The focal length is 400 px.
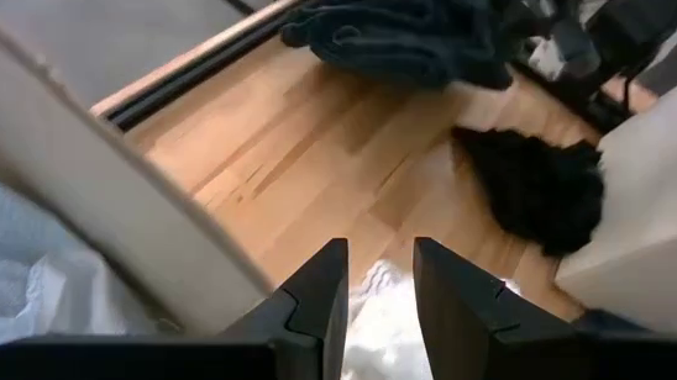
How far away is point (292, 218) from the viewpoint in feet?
1.36

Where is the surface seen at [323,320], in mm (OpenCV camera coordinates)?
(-2, 21, 64)

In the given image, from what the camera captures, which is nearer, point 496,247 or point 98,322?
point 98,322

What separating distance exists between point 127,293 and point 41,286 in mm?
70

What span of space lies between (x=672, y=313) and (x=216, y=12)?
1.84 meters

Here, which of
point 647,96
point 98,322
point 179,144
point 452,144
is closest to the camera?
point 98,322

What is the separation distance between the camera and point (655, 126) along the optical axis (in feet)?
1.55

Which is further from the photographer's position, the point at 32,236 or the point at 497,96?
the point at 497,96

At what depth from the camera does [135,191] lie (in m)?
0.20

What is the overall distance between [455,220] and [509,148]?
0.11 meters

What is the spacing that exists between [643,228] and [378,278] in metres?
0.26

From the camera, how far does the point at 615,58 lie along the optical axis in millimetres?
535

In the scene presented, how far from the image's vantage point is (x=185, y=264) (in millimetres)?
215

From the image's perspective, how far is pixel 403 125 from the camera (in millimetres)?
512

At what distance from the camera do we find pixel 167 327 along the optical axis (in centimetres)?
31.2

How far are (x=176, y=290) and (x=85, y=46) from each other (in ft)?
5.32

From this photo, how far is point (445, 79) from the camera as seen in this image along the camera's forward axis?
46.2 cm

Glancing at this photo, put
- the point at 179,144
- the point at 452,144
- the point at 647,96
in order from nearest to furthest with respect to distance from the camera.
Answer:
the point at 179,144
the point at 452,144
the point at 647,96

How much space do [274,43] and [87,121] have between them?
375 millimetres

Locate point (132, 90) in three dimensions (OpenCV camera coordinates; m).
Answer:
(-0.214, -0.104, 0.417)

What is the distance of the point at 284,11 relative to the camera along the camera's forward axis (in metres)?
0.54

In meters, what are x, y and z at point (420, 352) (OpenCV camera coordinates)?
(0.054, 0.106, 0.260)

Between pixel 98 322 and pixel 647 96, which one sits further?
pixel 647 96
